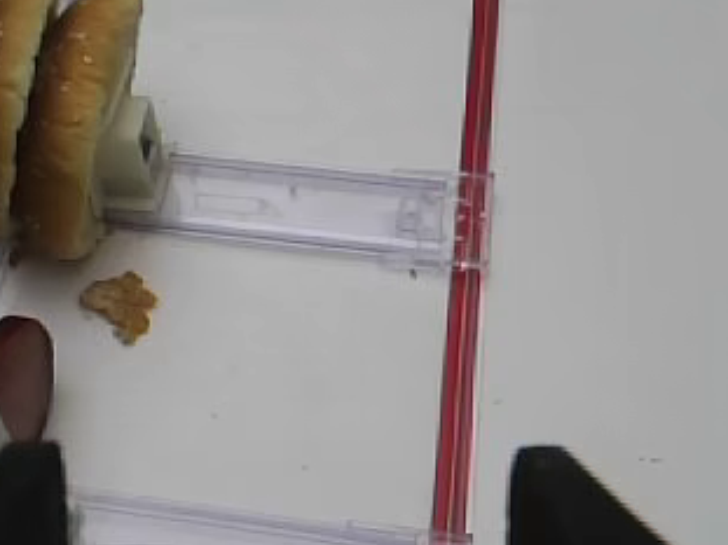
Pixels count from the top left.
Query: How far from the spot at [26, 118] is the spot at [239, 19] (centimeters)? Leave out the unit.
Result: 14.1
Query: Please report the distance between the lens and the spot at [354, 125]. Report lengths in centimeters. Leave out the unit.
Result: 42.4
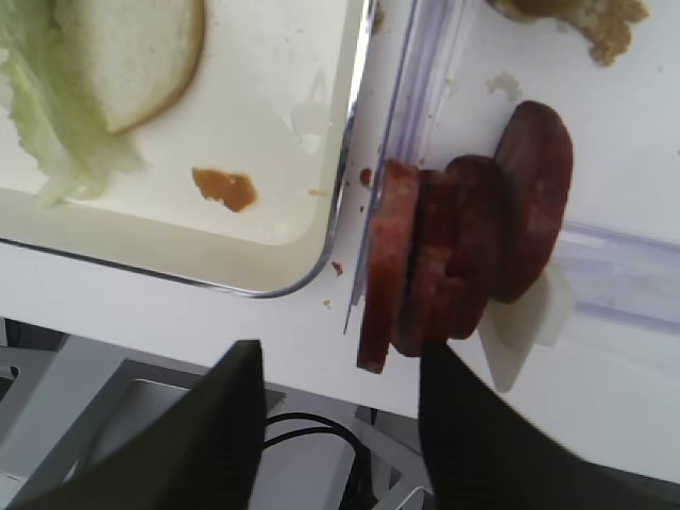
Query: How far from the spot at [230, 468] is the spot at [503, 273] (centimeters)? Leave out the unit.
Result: 8.8
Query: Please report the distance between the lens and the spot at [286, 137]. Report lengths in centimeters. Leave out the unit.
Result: 19.1
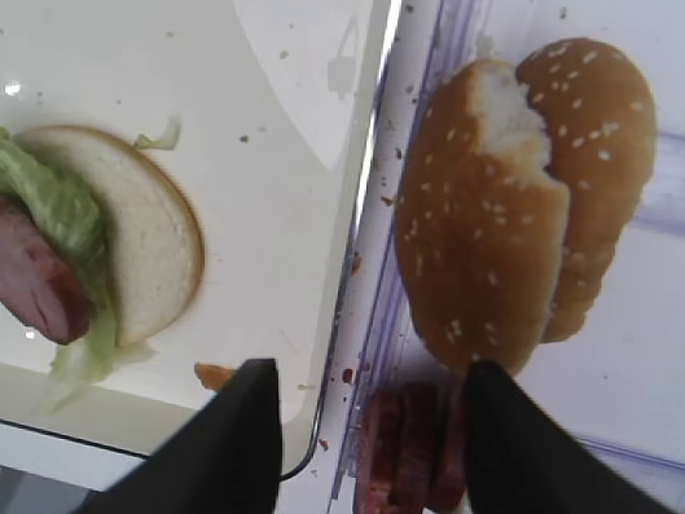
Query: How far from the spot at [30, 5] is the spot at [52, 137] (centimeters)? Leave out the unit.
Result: 4.6
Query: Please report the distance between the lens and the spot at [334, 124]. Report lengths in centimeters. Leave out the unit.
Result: 22.5
